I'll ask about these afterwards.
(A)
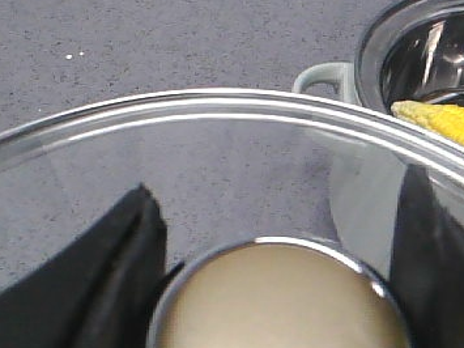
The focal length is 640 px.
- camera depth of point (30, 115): 54.6 centimetres
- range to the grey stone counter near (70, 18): 64.9 centimetres
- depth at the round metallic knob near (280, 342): 9.8 centimetres
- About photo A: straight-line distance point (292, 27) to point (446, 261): 56.2 centimetres
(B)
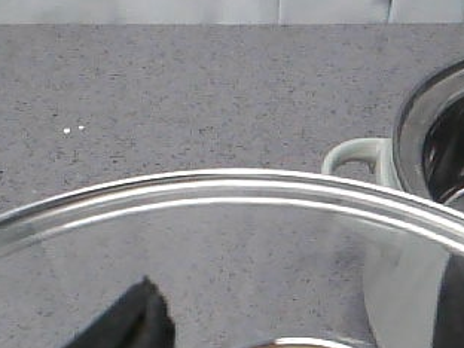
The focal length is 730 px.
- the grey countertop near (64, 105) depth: 64.4 centimetres
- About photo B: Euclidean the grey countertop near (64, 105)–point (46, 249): 46.7 centimetres
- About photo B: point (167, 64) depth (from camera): 69.5 centimetres
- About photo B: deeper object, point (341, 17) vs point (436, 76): point (341, 17)
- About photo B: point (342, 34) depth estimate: 73.4 centimetres
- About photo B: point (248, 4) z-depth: 74.0 centimetres
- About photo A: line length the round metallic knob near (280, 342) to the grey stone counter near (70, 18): 60.4 centimetres
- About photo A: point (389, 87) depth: 38.8 centimetres
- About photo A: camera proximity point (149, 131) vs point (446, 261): point (446, 261)
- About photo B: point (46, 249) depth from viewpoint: 19.3 centimetres
